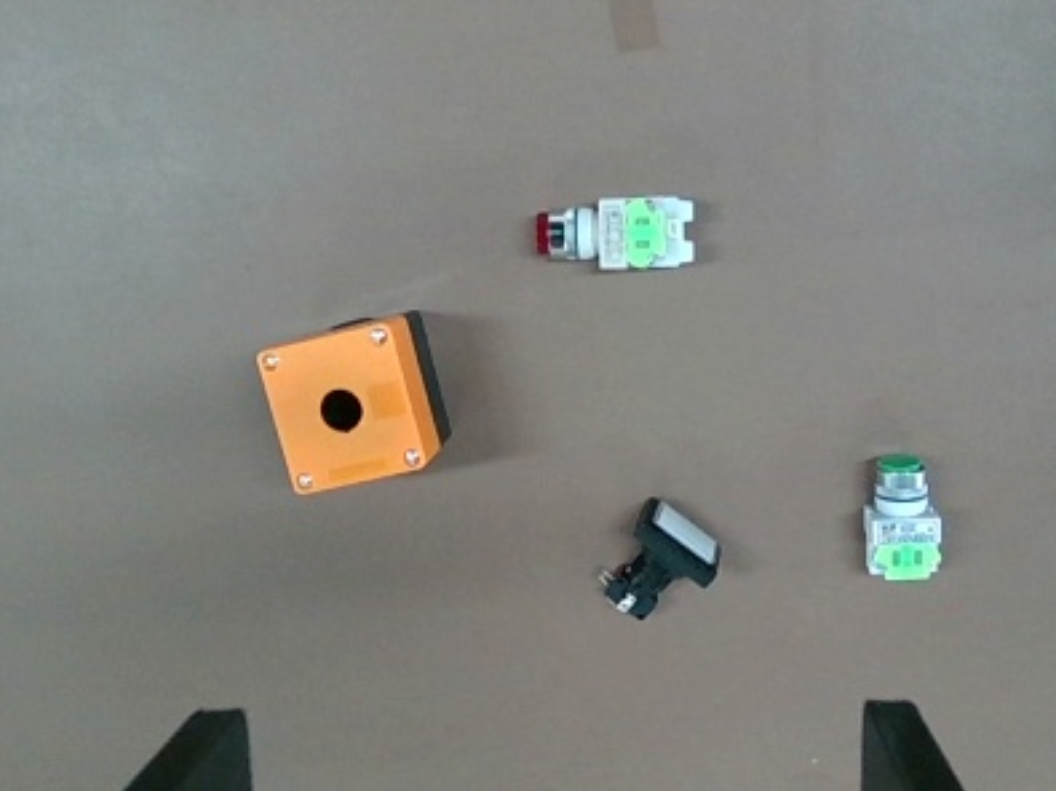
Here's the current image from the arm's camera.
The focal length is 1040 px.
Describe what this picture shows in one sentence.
Several electrical control parts, including push-button switches and a box with a round hole, lie spread out on a plain brownish surface, with dark gripper fingers at the bottom edge.
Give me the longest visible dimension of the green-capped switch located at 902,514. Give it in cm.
6.8 cm.
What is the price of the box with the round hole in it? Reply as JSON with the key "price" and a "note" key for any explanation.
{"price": null, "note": "The price can't be told from the photo."}
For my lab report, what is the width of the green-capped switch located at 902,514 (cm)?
3.9 cm.
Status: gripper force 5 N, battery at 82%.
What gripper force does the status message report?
The reported gripper force is 5 N.
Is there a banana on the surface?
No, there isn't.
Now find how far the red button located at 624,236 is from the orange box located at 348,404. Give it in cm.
16.6 cm.
